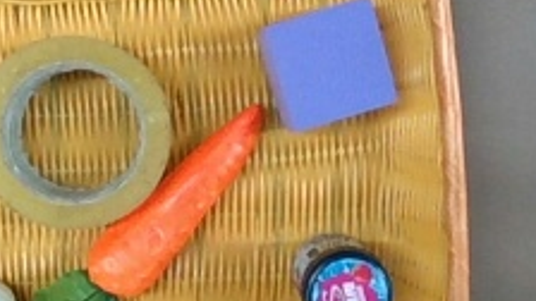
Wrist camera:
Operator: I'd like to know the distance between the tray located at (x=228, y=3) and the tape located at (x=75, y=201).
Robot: roughly 15.3 cm
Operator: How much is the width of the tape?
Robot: roughly 11.0 cm
